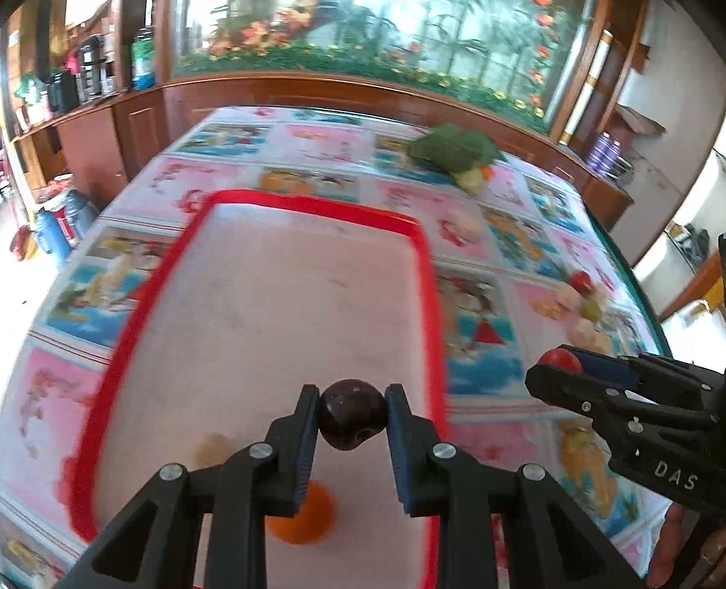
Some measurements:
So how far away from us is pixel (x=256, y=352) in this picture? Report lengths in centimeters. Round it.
around 18 cm
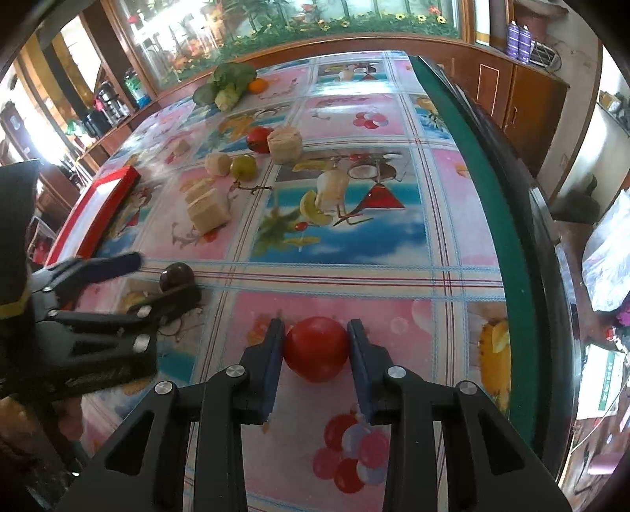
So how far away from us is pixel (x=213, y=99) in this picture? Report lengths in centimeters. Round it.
around 33 cm
